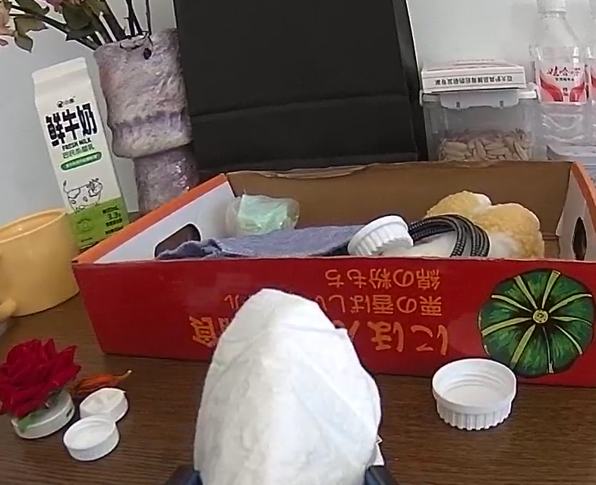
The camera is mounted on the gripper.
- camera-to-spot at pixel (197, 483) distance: 114 mm
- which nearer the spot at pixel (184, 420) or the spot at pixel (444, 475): the spot at pixel (444, 475)
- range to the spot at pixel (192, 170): 702 mm
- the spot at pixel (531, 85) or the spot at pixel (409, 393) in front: the spot at pixel (409, 393)
